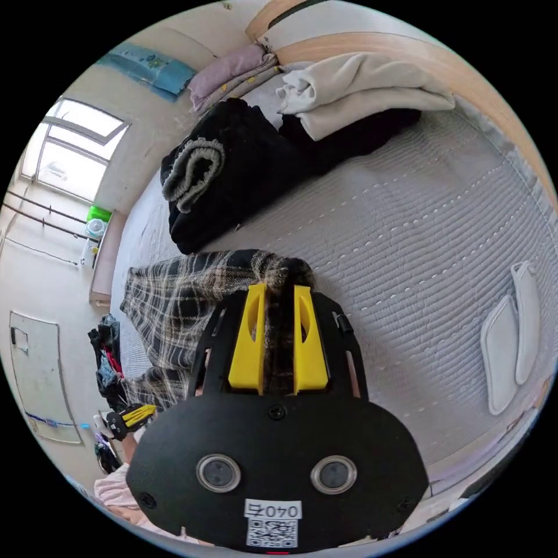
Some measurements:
Pixel <300, 210> or pixel <361, 318>: which one is nearer the camera?
pixel <361, 318>
Range to pixel <341, 263> in centimeters? Just the number.
18.4
I'm wondering how far pixel <341, 263> is from pixel <300, 210>. Answer in centimeters. Just the number.
10.5
Is pixel <335, 168> in excess of 13cm from the lens?
Yes
How far does the camera sit from pixel <376, 250> in centimeters? Just the number.
16.5
Pixel <299, 154> — depth in centimeters? Just the number.
18.9
